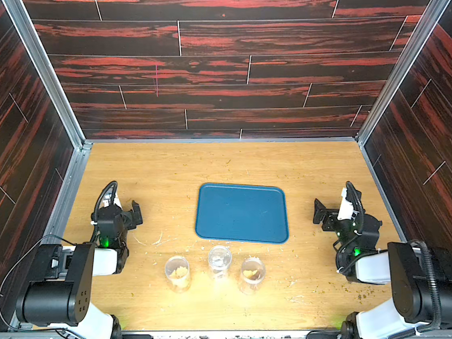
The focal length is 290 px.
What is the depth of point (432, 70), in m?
0.870
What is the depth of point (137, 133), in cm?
121.7
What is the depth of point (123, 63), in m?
0.963
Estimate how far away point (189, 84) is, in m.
1.033
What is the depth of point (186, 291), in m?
0.844
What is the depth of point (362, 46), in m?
0.943
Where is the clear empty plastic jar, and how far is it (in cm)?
(220, 256), 86.6 cm
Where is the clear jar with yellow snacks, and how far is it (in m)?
(177, 267), 0.817 m
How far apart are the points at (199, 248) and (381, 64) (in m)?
0.860
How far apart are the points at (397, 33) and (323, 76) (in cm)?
23.8
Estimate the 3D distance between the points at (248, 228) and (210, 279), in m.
0.207
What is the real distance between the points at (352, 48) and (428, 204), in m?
0.533
